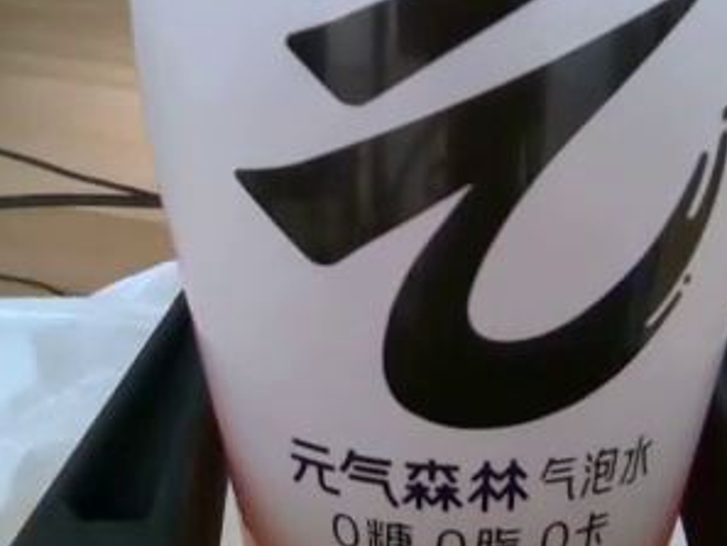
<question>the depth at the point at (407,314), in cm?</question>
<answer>7 centimeters</answer>
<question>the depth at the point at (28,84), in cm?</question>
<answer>45 centimeters</answer>
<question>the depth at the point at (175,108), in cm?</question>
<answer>7 centimeters</answer>
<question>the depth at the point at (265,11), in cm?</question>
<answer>6 centimeters</answer>
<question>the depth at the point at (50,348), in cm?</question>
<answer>12 centimeters</answer>
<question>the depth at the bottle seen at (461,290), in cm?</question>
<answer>7 centimeters</answer>
